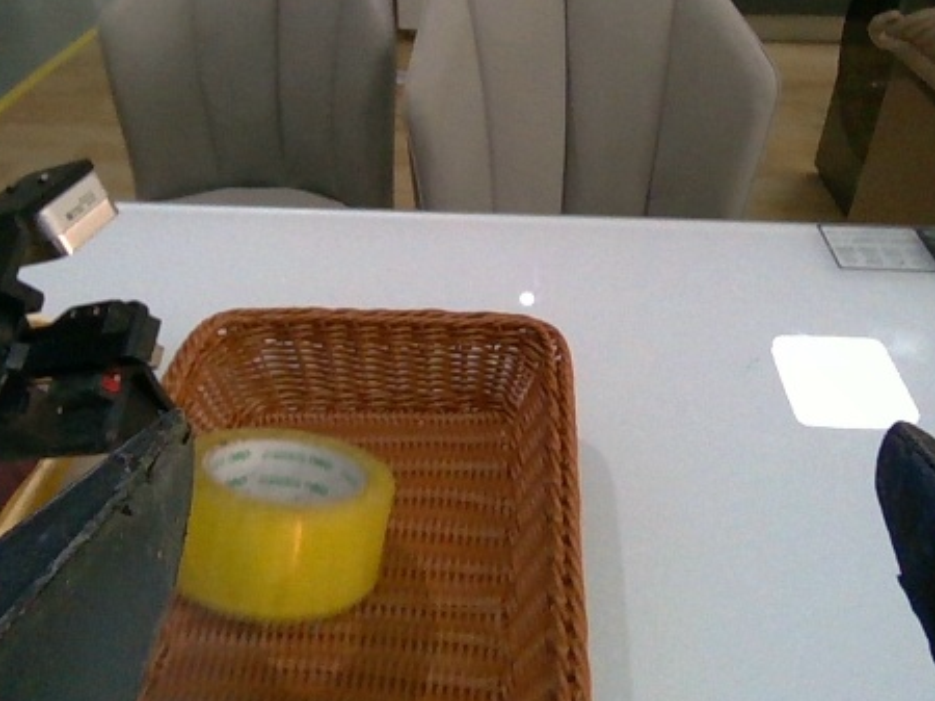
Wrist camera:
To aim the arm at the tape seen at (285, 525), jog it 3.3 in left and 7.6 in down.
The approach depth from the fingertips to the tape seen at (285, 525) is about 6.4 in.
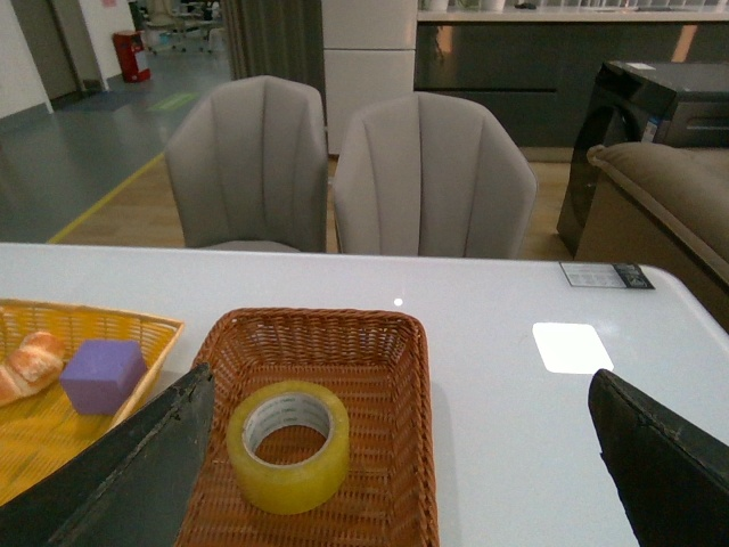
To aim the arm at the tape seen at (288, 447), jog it 3.4 in left and 12.3 in down.
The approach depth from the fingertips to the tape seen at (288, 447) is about 9.4 in.
